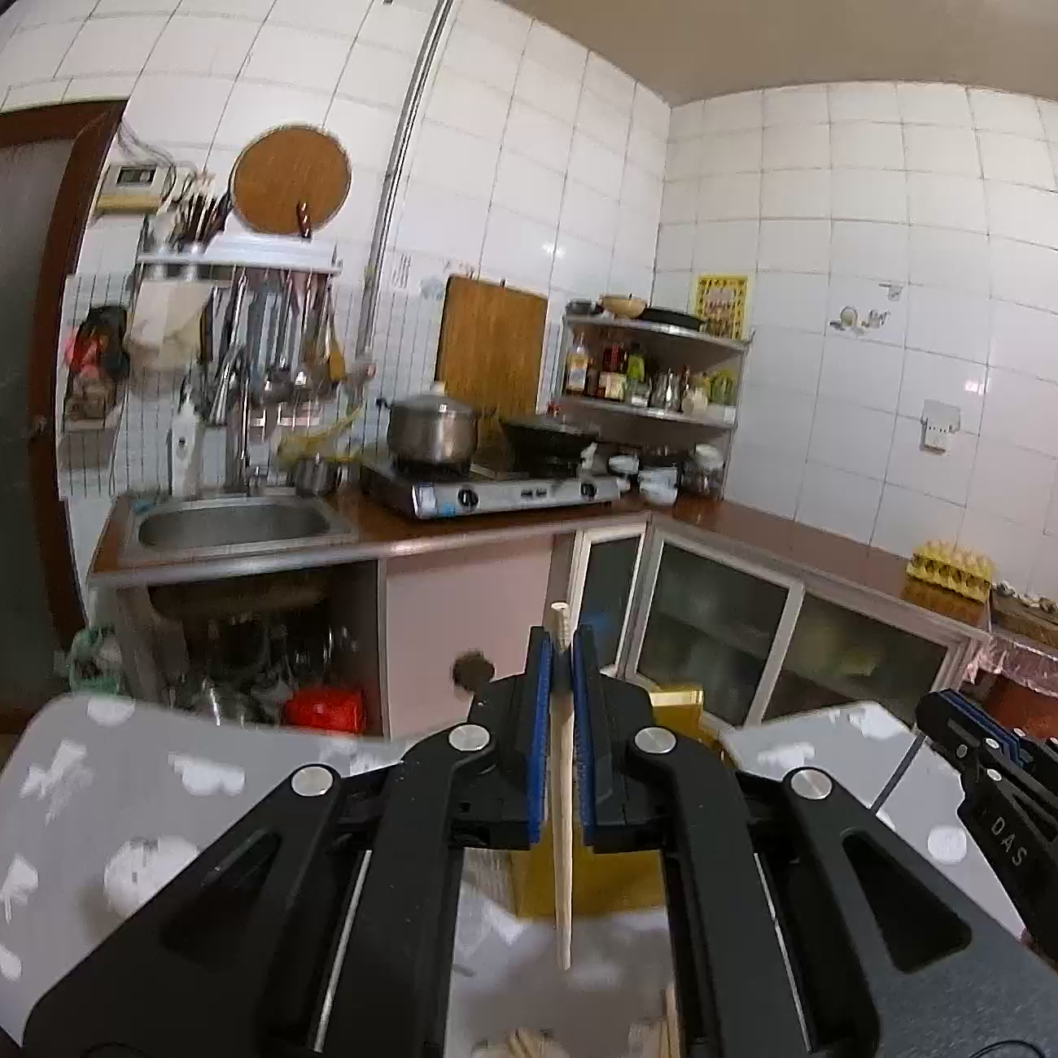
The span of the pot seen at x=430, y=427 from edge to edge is 0.8 ft.
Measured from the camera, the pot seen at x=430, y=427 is 4.0 ft away.
